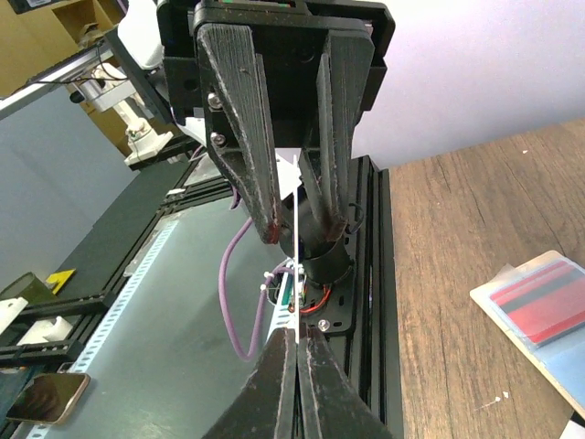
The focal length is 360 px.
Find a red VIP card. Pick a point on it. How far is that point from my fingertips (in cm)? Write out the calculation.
Where the fingertips would meet: at (296, 348), depth ≈ 9.5 cm
Red VIP card: at (543, 304), depth ≈ 34.6 cm
Ahead = object depth - fingertip depth = 34.6 - 9.5 = 25.1 cm
Right of the fingertips ≈ 24.6 cm
Down from the fingertips ≈ 4.8 cm
Straight-line distance = sqrt(ahead^2 + right^2 + down^2) = sqrt(25.1^2 + 24.6^2 + 4.8^2) = 35.5 cm
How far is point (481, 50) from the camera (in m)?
0.566
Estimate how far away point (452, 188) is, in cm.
54.0
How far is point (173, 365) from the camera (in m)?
0.505
